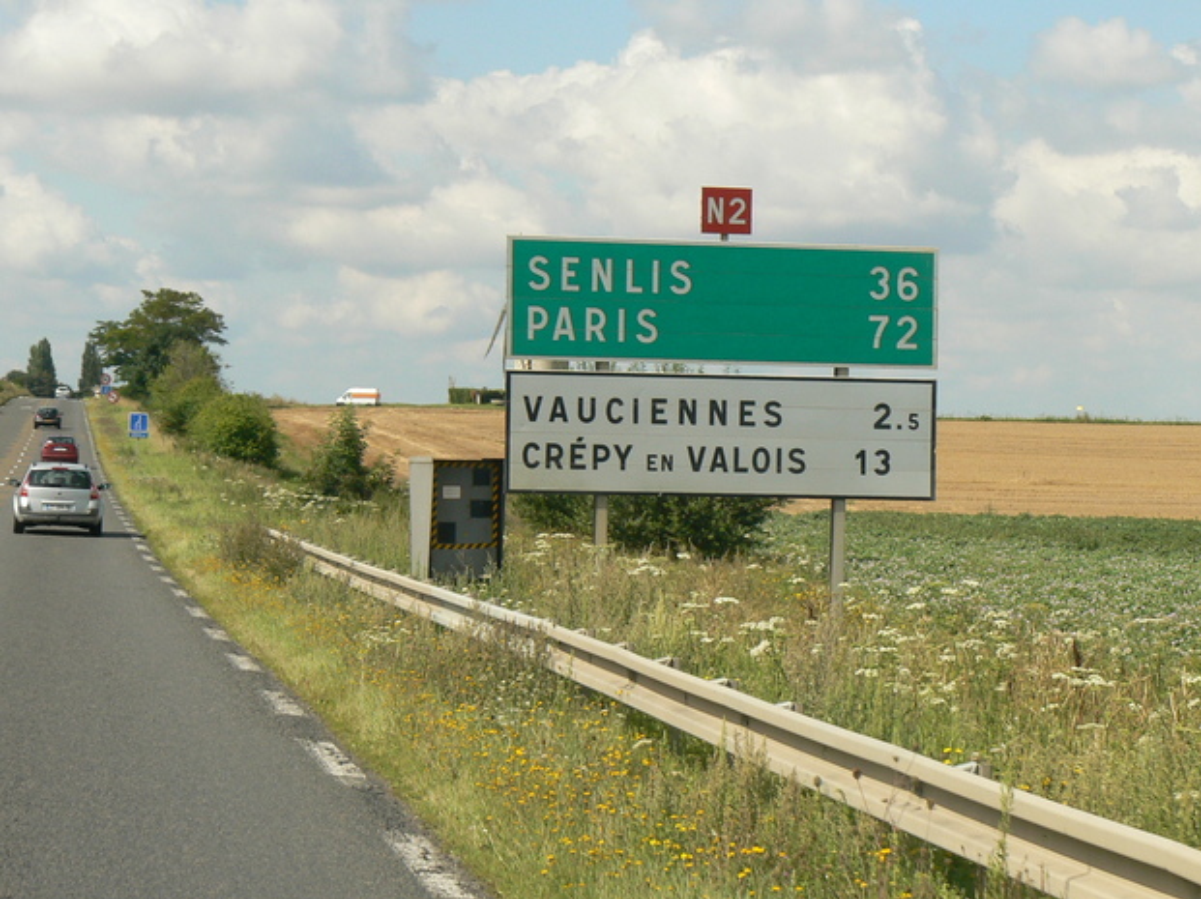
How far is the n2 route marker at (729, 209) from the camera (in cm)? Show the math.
Edges: (700, 212), (752, 212)
True span parallel to the image plane ≈ 40.1 cm
Span in pixels = 752 - 700 = 52 px
Focal length ≈ 4310 px
Distance = focal length · true span / span in pixels = 4310 · 40.1 / 52 = 3323.7 cm
